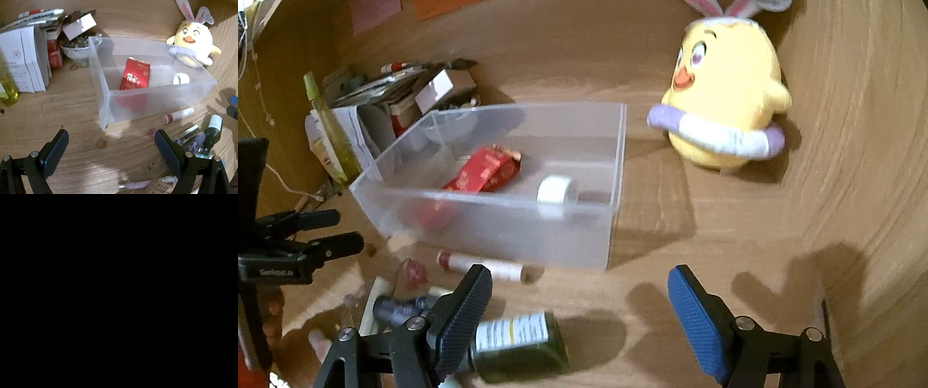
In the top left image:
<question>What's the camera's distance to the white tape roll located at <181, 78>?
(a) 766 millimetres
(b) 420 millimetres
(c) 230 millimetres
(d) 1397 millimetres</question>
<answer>(c) 230 millimetres</answer>
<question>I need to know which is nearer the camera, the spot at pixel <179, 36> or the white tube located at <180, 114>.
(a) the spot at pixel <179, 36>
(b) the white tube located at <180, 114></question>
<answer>(b) the white tube located at <180, 114></answer>
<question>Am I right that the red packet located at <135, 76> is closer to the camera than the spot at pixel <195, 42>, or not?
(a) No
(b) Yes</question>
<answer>(b) Yes</answer>
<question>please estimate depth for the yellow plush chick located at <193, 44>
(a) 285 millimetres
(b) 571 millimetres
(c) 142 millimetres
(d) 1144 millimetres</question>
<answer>(a) 285 millimetres</answer>
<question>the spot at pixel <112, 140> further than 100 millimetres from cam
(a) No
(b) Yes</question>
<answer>(b) Yes</answer>
